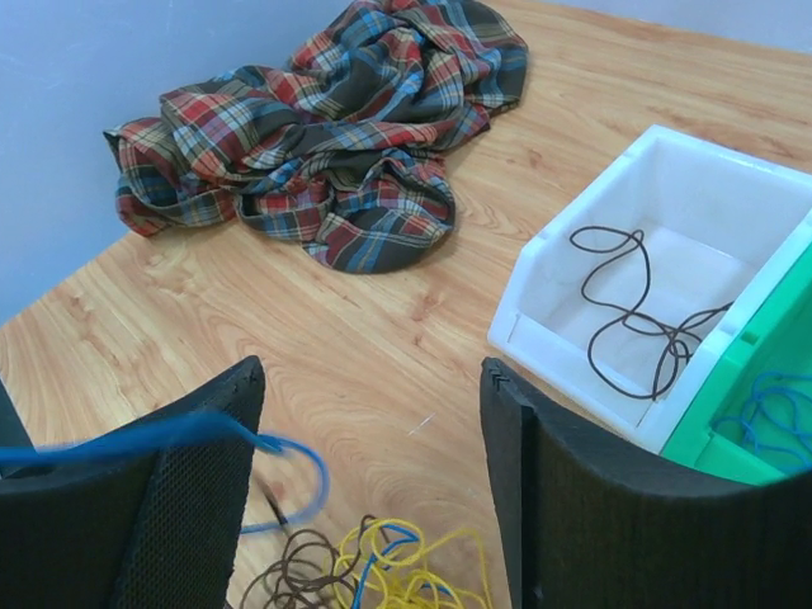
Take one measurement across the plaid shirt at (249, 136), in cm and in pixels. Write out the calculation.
Physical span ≈ 33.5 cm
Edge pixels: (107, 136), (472, 136)
Span in the image = 472 − 107 = 365 px
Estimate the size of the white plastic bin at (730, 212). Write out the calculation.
Physical span ≈ 18.5 cm
Edge pixels: (561, 390), (736, 152)
Span in the image = √((736 − 561)² + (390 − 152)²) = 295 px
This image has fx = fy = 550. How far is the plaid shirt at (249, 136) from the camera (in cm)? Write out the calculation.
Depth = focal length × physical span / span in the image = 550 × 33.5 / 365 = 50.5 cm
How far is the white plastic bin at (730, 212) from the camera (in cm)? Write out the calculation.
Depth = focal length × physical span / span in the image = 550 × 18.5 / 295 = 34.5 cm
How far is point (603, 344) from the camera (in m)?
0.36
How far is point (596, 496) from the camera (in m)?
0.07
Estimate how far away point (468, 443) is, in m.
0.35
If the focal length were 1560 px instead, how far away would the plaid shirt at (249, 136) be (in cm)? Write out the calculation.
Depth = focal length × physical span / span in the image = 1560 × 33.5 / 365 = 143.2 cm
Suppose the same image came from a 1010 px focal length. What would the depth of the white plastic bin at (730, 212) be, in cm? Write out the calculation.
Depth = focal length × physical span / span in the image = 1010 × 18.5 / 295 = 63.3 cm
